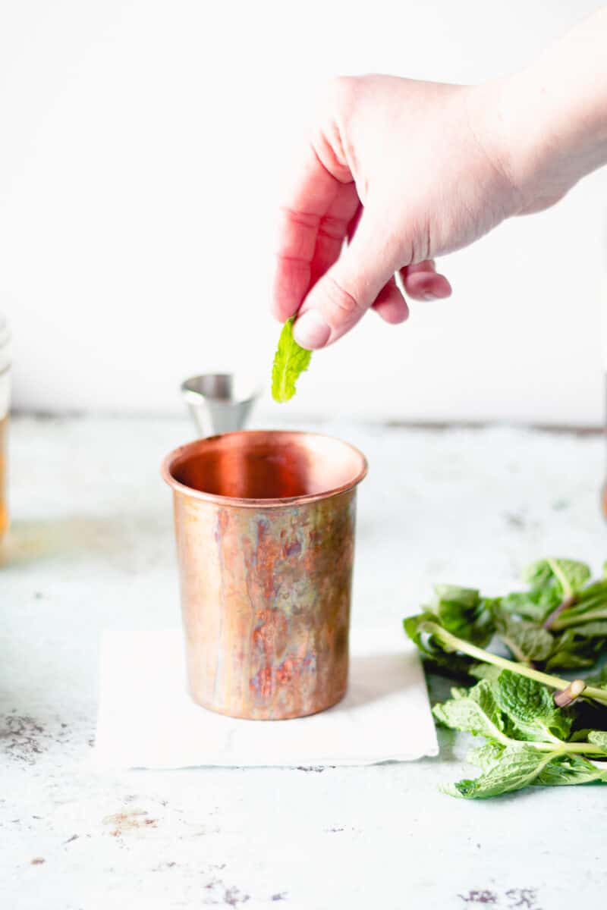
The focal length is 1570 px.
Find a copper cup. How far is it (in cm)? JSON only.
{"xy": [265, 569], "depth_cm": 61.0}
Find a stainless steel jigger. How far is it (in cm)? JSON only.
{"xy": [219, 401], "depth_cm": 80.3}
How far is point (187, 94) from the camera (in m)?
0.929
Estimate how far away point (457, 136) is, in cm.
59.2
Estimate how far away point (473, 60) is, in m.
0.917
